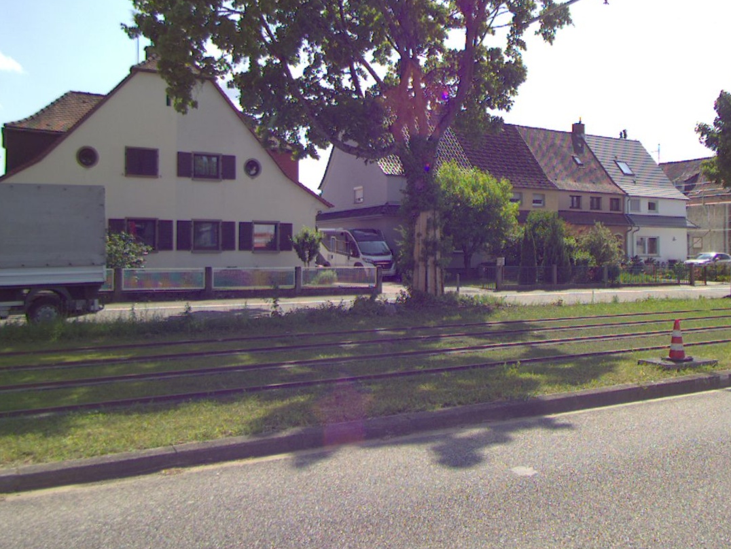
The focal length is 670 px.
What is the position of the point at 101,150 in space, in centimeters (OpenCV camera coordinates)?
(-1034, -470, 2682)

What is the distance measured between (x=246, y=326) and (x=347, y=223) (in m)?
24.8

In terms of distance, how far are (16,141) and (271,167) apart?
996 centimetres

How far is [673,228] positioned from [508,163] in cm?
1518

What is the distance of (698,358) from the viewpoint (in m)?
8.41

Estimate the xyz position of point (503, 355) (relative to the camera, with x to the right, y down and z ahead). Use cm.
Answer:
(194, 108, 935)

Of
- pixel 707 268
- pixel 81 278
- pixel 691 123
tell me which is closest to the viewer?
pixel 81 278

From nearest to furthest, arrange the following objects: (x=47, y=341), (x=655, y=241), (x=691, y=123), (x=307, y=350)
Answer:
(x=307, y=350) → (x=47, y=341) → (x=691, y=123) → (x=655, y=241)

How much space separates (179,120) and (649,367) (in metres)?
24.1

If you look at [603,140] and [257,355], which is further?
[603,140]

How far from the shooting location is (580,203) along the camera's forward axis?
44361 millimetres

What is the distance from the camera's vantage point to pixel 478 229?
34.3 metres

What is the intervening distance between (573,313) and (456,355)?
23.2 ft

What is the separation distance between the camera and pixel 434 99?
2064 centimetres

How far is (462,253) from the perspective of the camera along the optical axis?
120 ft

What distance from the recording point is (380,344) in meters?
10.9

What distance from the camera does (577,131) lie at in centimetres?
4968

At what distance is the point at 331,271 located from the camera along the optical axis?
96.3 ft

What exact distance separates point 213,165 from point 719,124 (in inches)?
826

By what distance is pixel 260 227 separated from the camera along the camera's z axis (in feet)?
99.2

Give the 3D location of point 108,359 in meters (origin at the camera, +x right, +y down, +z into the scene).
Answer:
(-3.56, 1.13, 9.64)

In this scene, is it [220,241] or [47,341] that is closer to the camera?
[47,341]

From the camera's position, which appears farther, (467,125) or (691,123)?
(691,123)
